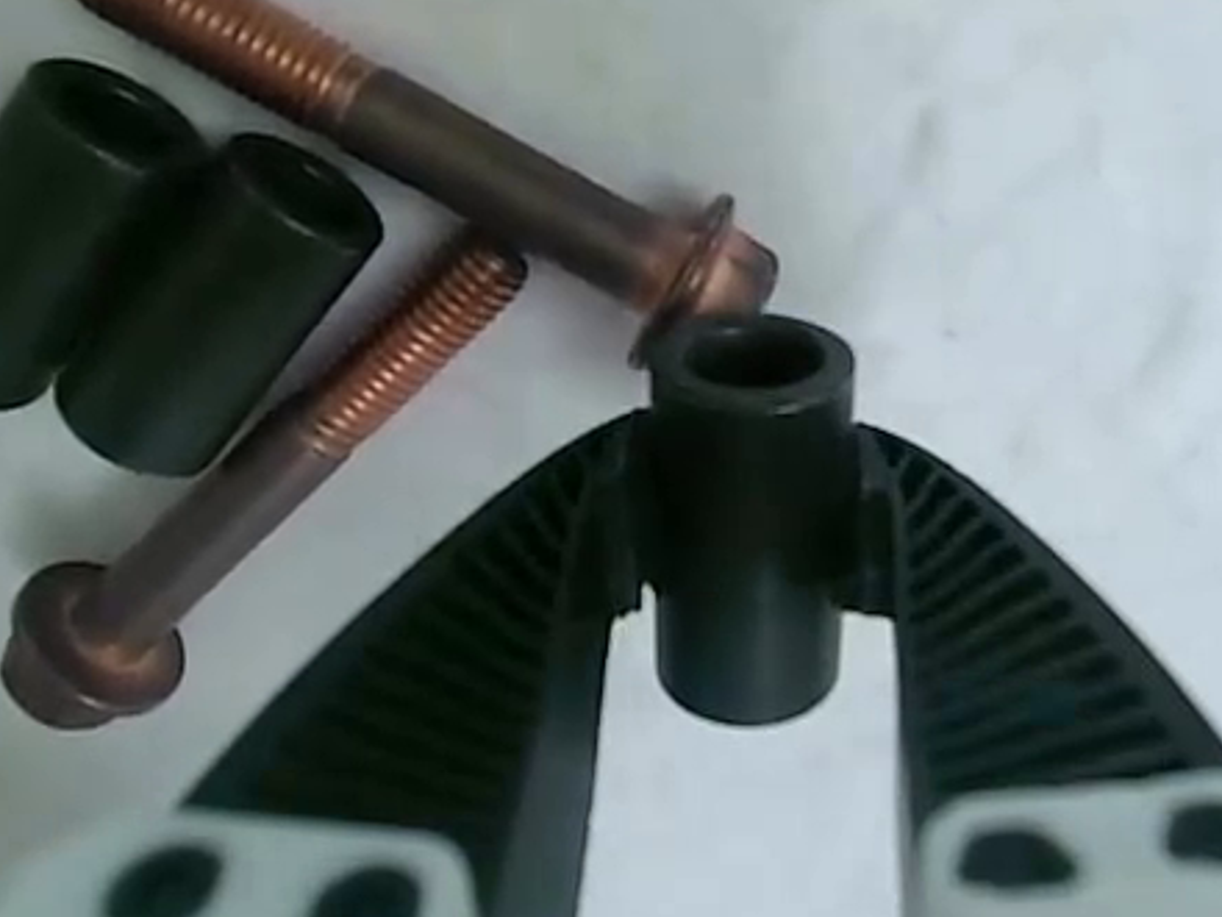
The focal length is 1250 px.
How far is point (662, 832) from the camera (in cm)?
16.5
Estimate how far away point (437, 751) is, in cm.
8.6
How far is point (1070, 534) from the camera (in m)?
0.152
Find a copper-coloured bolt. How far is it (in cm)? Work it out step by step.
Pixel: (93, 654)
Endpoints: (17, 703), (477, 335)
Size in the image = √((477 − 17)² + (703 − 335)²) = 589 px
Actual size ≈ 6.5 cm
Depth = focal length × actual size ÷ size in the image = 1250 × 6.5 ÷ 589 = 13.8 cm
